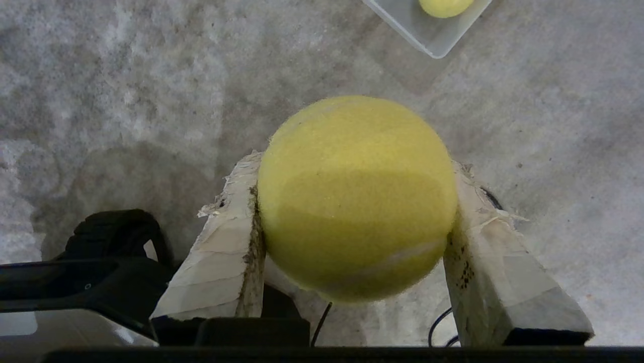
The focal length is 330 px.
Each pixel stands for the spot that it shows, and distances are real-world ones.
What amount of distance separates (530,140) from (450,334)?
342mm

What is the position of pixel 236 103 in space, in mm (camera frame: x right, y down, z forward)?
(-121, -110, 450)

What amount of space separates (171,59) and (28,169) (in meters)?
0.299

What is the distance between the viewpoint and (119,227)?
429 mm

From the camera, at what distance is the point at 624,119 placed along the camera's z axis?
0.435 meters

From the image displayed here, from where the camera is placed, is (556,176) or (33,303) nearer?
(33,303)

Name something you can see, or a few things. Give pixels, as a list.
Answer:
- tennis ball (354, 196)

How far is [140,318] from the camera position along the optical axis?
276mm

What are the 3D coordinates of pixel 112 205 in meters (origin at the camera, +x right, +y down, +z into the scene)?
(-0.335, 0.037, 0.510)

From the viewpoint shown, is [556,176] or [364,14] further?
[556,176]

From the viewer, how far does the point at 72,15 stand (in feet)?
1.402

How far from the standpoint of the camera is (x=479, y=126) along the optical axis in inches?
17.36

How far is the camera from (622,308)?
0.532 meters

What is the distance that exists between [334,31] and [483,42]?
0.191m

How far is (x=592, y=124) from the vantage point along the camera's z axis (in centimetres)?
43.7

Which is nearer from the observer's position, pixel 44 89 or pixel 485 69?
pixel 485 69

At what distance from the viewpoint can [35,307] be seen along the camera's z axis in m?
0.262

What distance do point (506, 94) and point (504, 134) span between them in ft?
0.177
